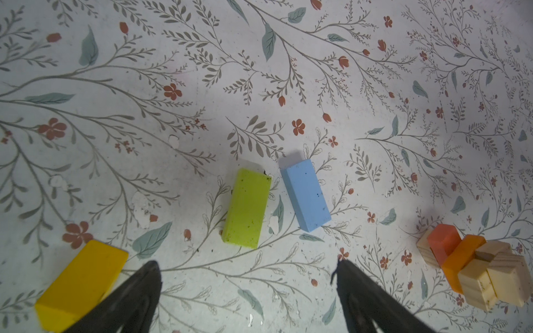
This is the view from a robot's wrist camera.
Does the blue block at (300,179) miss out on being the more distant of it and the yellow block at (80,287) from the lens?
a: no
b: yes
a
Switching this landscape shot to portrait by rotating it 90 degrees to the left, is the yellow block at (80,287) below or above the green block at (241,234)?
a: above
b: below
b
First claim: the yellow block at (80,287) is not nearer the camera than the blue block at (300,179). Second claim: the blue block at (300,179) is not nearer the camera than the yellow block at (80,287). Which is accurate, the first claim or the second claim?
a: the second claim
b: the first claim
a
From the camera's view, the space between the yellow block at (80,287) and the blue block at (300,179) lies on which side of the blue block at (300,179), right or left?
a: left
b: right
a
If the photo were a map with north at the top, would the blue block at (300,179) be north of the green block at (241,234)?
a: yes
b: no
a
